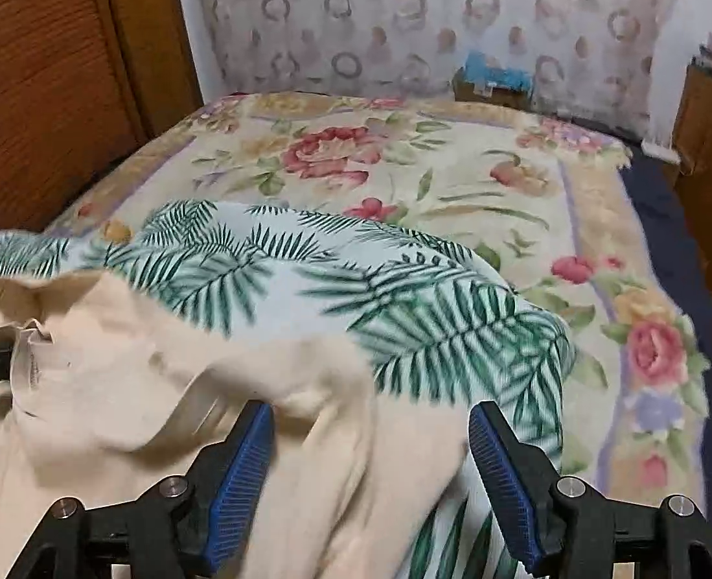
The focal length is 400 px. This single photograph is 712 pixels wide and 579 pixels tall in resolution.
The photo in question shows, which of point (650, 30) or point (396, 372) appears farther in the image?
point (650, 30)

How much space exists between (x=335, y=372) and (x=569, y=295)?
0.500m

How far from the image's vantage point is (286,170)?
2.831 ft

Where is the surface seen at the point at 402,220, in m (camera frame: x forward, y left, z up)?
(0.682, -0.078, 0.116)

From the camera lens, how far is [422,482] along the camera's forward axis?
10.5 cm

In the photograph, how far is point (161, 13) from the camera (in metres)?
1.426

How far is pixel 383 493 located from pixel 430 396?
0.038m

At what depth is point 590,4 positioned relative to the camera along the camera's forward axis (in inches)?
43.43

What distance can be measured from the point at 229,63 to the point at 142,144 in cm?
93.2

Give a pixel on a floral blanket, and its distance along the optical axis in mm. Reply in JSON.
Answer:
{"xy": [374, 157], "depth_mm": 868}

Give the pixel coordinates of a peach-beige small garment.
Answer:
[127,377]

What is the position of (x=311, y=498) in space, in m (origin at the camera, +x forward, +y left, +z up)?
(0.094, 0.012, -0.053)

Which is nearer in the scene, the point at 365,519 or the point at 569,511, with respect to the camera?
the point at 569,511

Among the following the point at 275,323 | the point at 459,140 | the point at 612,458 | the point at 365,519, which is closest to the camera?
the point at 365,519

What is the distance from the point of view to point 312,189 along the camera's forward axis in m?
0.790

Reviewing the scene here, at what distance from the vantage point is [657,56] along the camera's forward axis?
1109 millimetres

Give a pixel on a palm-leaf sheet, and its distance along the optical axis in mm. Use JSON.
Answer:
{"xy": [425, 319], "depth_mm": 153}

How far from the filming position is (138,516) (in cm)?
6.1

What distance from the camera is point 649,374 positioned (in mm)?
402

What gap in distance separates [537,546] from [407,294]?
4.46 inches
